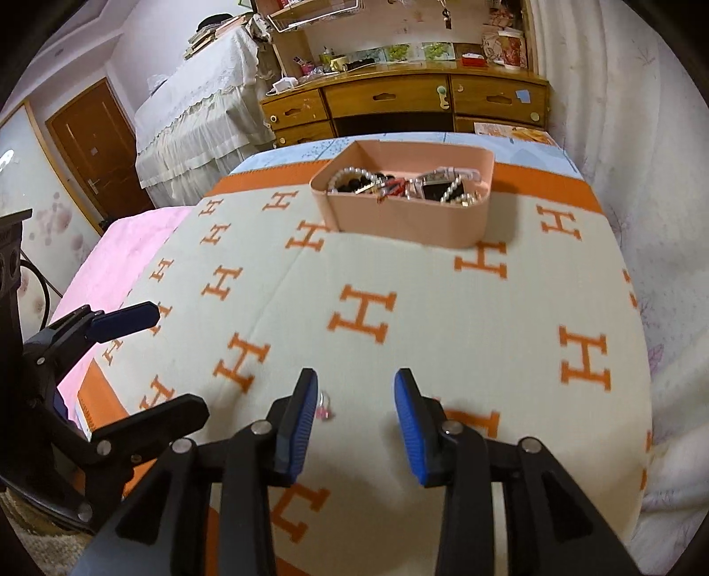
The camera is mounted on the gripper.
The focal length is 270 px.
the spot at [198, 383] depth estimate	20.4 centimeters
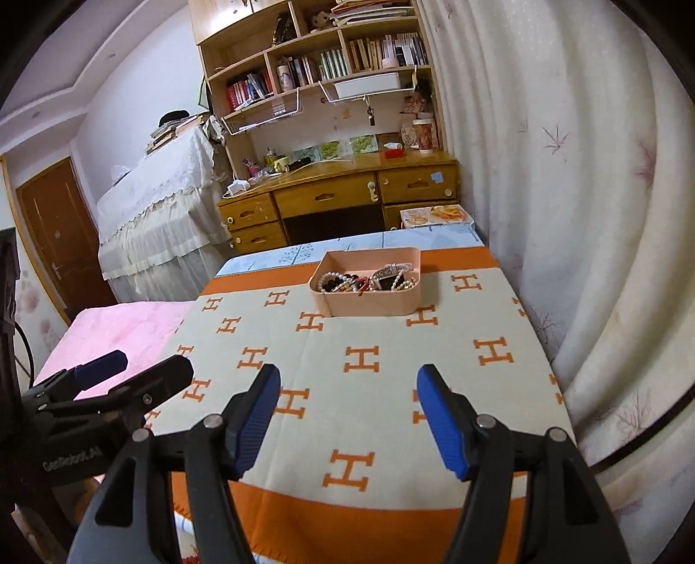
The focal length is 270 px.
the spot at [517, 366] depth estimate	27.2 centimeters
